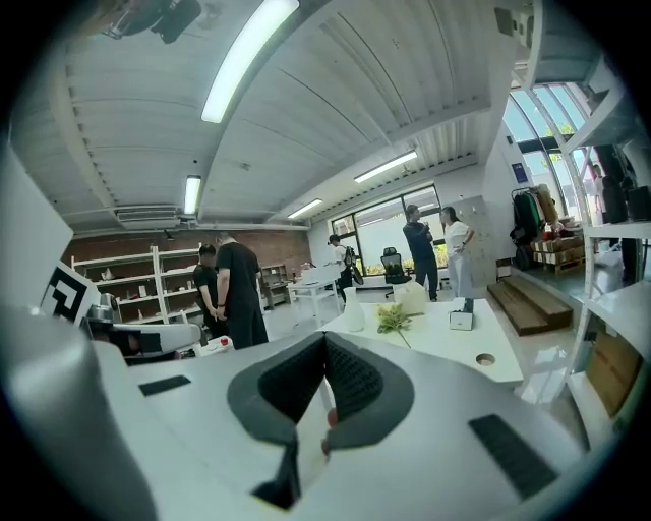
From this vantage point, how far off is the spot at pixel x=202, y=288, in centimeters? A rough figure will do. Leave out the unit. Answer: 156
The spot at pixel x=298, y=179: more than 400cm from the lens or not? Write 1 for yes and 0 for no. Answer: 0
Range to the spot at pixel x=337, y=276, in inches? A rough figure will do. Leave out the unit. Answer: 101
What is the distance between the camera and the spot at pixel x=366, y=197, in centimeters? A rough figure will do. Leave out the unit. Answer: 415
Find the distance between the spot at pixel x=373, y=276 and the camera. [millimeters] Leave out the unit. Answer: 4499
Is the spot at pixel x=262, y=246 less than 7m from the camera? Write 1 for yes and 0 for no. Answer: 1
